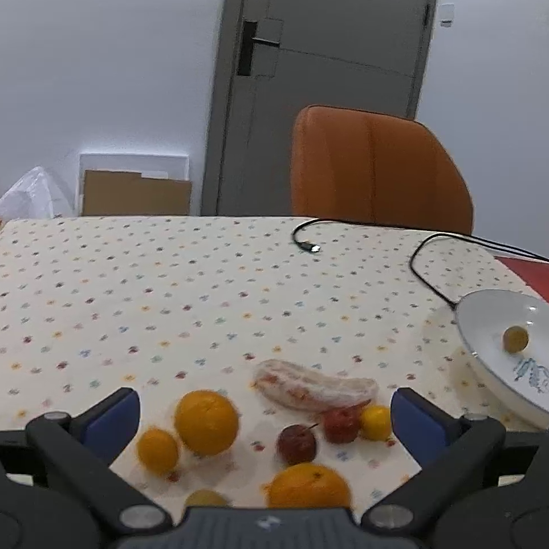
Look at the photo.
**For someone behind the camera facing the same way, is the white plate seen at (529, 381) on their right-hand side? Format: JSON**
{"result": "yes"}

**Where should a robot be, right or left of the white plate seen at (529, 381), to pull it away from the side edge of the picture it's nearest? Format: JSON**
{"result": "left"}

